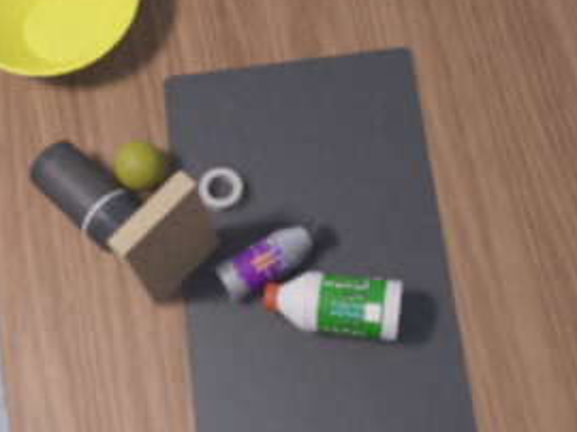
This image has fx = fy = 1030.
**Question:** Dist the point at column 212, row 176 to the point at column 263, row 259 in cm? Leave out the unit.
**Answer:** 13

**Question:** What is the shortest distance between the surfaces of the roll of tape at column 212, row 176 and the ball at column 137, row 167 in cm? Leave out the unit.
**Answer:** 4

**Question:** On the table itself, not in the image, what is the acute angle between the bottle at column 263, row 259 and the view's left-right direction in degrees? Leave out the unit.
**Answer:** 31

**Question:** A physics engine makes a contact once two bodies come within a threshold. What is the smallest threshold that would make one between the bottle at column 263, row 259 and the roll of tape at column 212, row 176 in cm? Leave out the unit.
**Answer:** 6

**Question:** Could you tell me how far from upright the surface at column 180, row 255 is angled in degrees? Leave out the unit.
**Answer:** 0

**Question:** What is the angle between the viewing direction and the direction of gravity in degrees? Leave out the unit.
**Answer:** 23

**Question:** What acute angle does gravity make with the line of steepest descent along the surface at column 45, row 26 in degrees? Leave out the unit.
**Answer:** 90

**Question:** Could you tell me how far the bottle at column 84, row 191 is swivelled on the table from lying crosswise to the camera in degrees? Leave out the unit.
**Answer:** 45

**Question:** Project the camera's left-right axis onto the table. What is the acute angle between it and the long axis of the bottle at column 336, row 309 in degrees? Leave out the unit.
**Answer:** 8

